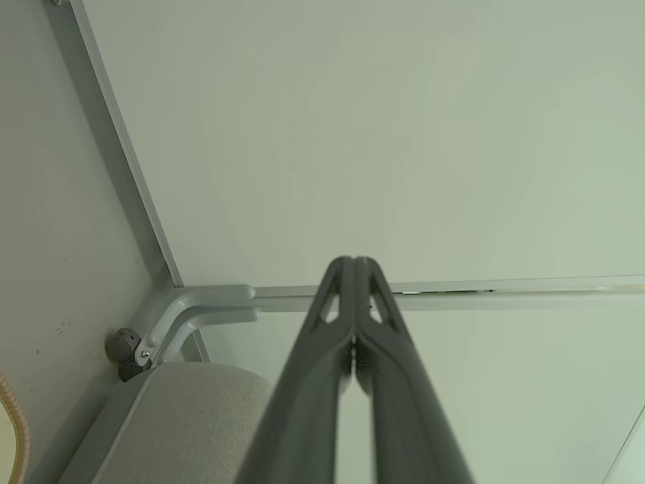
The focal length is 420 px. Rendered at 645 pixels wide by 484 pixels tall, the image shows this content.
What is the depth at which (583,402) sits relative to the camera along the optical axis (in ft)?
3.446

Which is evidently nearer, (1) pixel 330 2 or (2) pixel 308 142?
(1) pixel 330 2

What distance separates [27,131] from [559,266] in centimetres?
98.4

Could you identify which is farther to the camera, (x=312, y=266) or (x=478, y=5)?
(x=312, y=266)

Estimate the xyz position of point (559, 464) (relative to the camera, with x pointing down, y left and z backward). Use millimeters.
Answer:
(687, -728, -1215)

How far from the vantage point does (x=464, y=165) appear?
733 mm

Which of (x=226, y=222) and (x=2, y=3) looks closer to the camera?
(x=2, y=3)

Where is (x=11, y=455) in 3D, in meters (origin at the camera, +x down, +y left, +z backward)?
(0.219, 0.319, -0.419)

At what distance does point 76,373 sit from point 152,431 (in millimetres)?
189

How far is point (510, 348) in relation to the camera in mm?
970

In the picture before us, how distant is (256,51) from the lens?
26.04 inches

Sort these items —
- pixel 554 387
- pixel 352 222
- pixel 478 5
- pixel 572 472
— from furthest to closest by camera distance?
pixel 572 472, pixel 554 387, pixel 352 222, pixel 478 5

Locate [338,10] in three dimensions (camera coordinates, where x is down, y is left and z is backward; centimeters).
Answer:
(-34.7, -2.4, -61.9)

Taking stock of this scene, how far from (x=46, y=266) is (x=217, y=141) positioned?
343 millimetres

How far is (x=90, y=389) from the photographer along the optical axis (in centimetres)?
74.5

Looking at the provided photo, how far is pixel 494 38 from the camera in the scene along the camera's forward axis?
616 millimetres

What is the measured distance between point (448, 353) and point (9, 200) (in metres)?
0.915

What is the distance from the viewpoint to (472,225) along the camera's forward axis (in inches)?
31.49

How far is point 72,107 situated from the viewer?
0.734 metres

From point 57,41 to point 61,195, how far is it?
25.9cm

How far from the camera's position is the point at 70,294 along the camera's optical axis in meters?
0.711

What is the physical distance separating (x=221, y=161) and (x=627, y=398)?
116.1 centimetres

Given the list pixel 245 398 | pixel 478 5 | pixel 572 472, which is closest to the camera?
pixel 478 5
